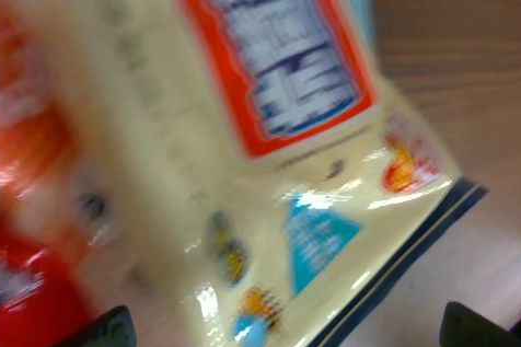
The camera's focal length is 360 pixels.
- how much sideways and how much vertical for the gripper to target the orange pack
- left by 6.4 centimeters, up by 4.7 centimeters
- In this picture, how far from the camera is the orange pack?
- 8.1 centimeters
